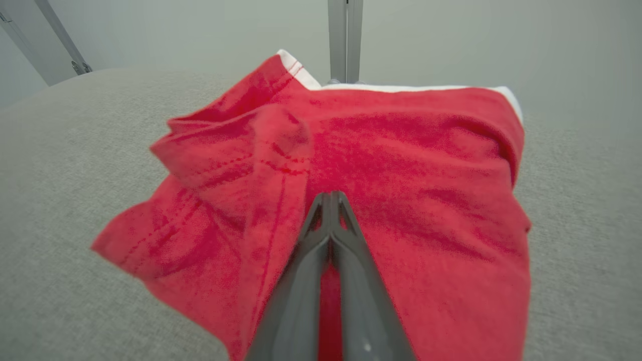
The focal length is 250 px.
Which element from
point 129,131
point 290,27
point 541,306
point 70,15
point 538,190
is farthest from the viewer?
point 70,15

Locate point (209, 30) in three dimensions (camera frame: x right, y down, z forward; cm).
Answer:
(-29.6, -39.4, 64.5)

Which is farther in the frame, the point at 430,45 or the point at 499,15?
the point at 430,45

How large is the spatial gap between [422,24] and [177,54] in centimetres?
68.5

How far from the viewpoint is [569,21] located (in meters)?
0.385

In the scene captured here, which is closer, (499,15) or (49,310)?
(49,310)

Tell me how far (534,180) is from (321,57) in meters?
0.522

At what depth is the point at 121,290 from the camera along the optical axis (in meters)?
0.135

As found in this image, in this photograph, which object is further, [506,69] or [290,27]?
[290,27]

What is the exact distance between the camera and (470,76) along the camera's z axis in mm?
496

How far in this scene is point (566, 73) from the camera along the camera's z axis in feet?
1.422

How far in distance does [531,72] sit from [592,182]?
1.284ft

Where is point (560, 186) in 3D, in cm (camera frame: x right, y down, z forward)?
(17.6, 0.5, 17.7)

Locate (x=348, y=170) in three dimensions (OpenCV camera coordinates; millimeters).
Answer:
(13, -4, 122)

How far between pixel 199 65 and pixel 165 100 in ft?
1.705

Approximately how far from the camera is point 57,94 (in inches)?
14.26

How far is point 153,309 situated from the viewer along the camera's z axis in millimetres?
127

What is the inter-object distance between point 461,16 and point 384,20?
138 mm

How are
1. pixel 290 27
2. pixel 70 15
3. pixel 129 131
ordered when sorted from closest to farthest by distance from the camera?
pixel 129 131, pixel 290 27, pixel 70 15

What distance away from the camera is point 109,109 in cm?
29.6

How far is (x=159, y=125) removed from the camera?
0.258 m

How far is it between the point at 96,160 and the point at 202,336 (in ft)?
0.667

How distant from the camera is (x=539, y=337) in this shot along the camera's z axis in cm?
11.1
